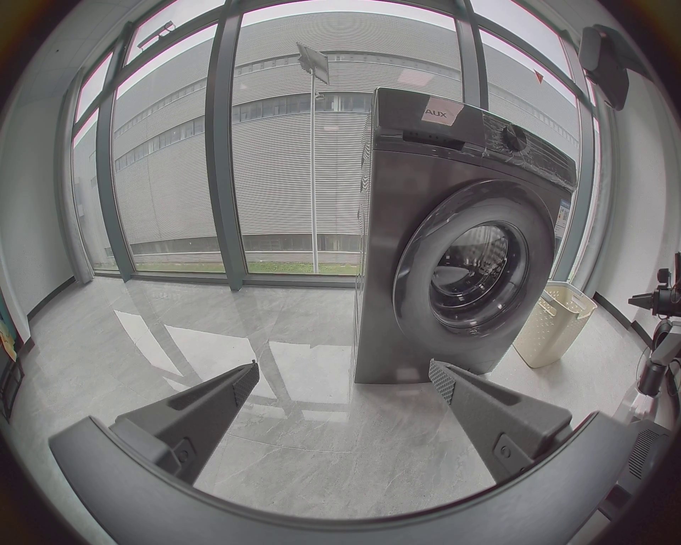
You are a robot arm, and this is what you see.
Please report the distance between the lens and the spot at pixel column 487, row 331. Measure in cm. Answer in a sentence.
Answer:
I'd estimate 46.5 centimeters.
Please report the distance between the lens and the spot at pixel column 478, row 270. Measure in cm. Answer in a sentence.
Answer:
I'd estimate 41.1 centimeters.
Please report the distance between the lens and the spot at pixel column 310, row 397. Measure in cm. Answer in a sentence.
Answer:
I'd estimate 56.3 centimeters.
